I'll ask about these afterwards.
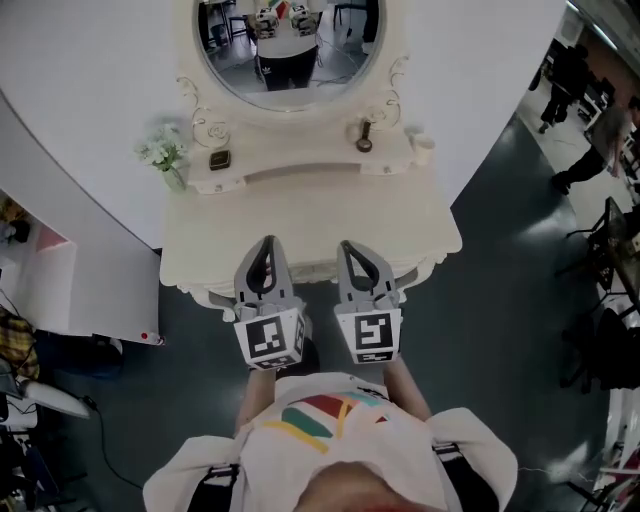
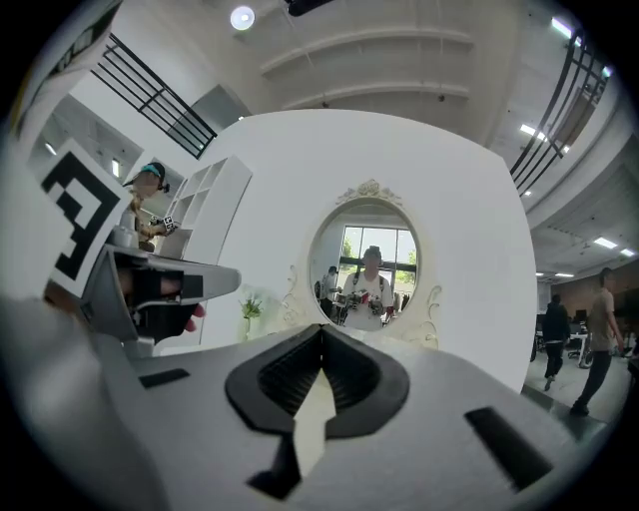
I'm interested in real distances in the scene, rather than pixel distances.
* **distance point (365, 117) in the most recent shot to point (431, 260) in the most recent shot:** 46.0 in
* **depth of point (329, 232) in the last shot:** 27.8 in
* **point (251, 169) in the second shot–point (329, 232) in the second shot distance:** 41.6 in
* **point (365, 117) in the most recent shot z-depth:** 36.1 in
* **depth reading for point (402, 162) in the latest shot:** 26.2 in
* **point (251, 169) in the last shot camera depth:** 46.6 in
